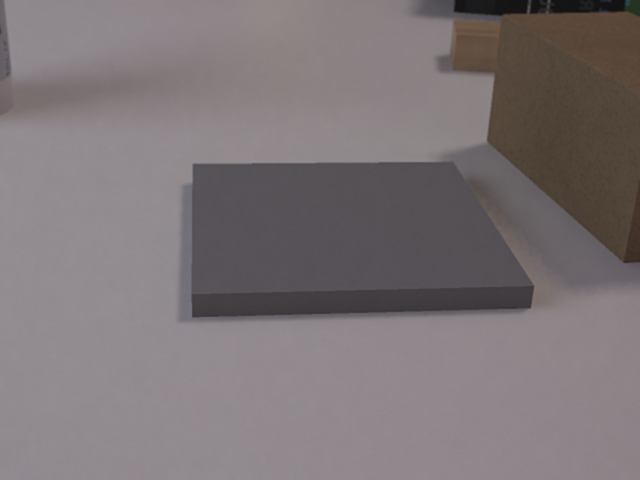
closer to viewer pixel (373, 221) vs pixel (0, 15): Pixel (373, 221).
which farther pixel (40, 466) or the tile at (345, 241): The tile at (345, 241).
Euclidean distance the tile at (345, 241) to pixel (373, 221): 0.02 meters.
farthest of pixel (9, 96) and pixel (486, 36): Pixel (486, 36).
